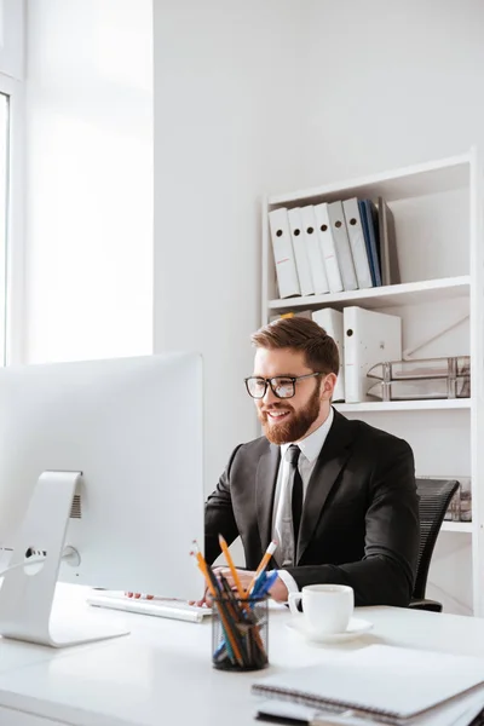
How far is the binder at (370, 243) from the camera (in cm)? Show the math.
Endpoints: (366, 199), (379, 285)
True size ≈ 29.4 cm
Size in the image = √((379 - 366)² + (285 - 199)²) = 87 px
Focal length ≈ 850 px
Distance from the camera = focal length × true size / size in the image = 850 × 29.4 / 87 = 287.2 cm
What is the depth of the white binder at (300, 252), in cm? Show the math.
Endpoints: (293, 208), (308, 296)
True size ≈ 31.3 cm
Size in the image = √((308 - 293)² + (296 - 208)²) = 89 px
Distance from the camera = focal length × true size / size in the image = 850 × 31.3 / 89 = 298.9 cm
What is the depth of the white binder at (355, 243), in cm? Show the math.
Endpoints: (349, 198), (365, 288)
True size ≈ 30.8 cm
Size in the image = √((365 - 349)² + (288 - 198)²) = 91 px
Distance from the camera = focal length × true size / size in the image = 850 × 30.8 / 91 = 287.7 cm
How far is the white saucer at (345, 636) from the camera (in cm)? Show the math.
Endpoints: (288, 627), (372, 628)
True size ≈ 13.4 cm
Size in the image = √((372 - 288)² + (628 - 627)²) = 84 px
Distance from the camera = focal length × true size / size in the image = 850 × 13.4 / 84 = 135.6 cm
